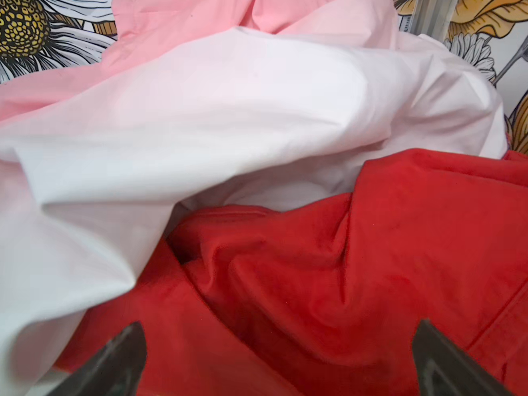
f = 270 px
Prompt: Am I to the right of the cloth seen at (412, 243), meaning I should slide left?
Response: no

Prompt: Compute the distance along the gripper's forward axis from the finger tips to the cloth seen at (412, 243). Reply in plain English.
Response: The forward distance from the fingertips along the gripper's axis to the cloth seen at (412, 243) is 59 millimeters.

